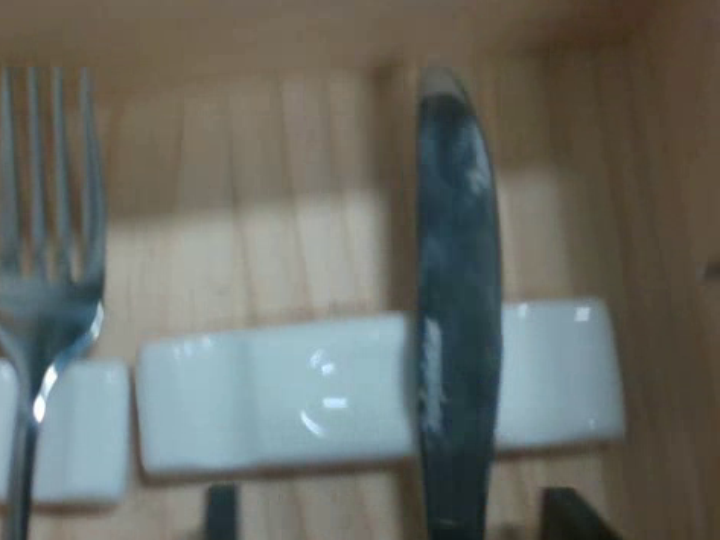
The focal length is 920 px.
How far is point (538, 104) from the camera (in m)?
0.24
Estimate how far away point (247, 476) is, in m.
0.23
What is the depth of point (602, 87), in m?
0.24
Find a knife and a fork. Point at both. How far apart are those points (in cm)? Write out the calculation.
Knife: pixel (457, 332), depth ≈ 21.9 cm
Fork: pixel (47, 314), depth ≈ 22.6 cm
Difference across the image ≈ 9.9 cm
Depth difference = 22.6 - 21.9 = 0.7 cm
Total distance = sqrt(difference across the image^2 + depth difference^2) = sqrt(9.9^2 + 0.7^2) = 9.9 cm
